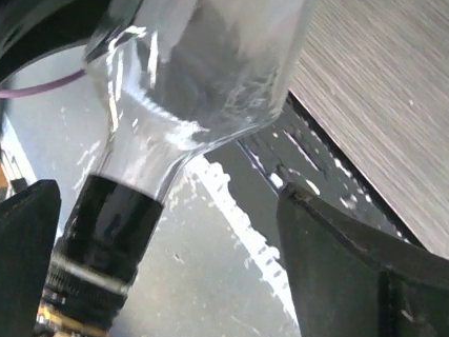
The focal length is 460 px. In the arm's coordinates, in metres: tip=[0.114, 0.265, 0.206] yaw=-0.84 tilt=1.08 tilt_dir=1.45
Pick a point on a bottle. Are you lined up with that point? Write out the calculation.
Bottle: at (190, 57)
Spot straight below the gripper: (420, 130)
Offset right in the image ≈ -0.005 m
Offset up in the image ≈ 0.042 m
Image right, in the arm's axes = (cos(yaw), sin(yaw)) = (cos(-0.84), sin(-0.84)) = (0.667, -0.745)
Image up, in the arm's axes = (-sin(yaw), cos(yaw)) = (0.745, 0.667)
Move = offset right * image right + offset up * image up = -0.005 * (0.667, -0.745) + 0.042 * (0.745, 0.667) = (0.028, 0.032) m
Goal = tip + move = (0.114, 0.265) + (0.028, 0.032) = (0.142, 0.297) m
Length of the move = sqrt(0.028^2 + 0.032^2) = 0.043 m
Lined up (within 0.02 m)? 0.043 >= 0.02, so no
